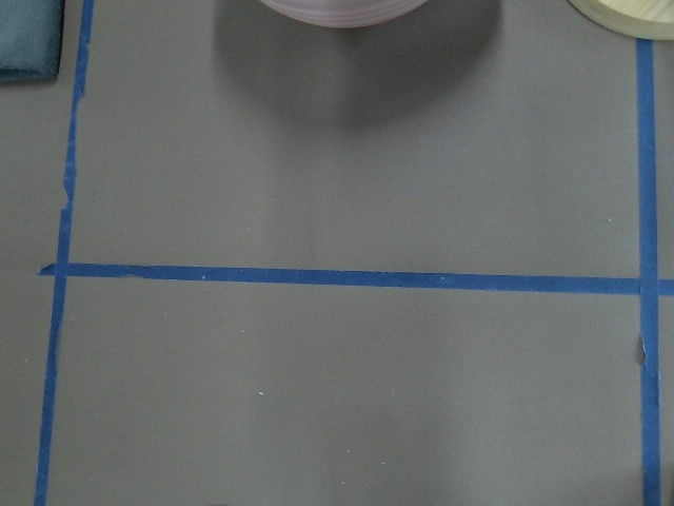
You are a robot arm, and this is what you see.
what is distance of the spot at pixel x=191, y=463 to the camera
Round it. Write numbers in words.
thirty-three centimetres
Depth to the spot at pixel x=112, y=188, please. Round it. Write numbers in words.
thirty-six centimetres
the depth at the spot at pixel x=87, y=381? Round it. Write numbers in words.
thirty-five centimetres
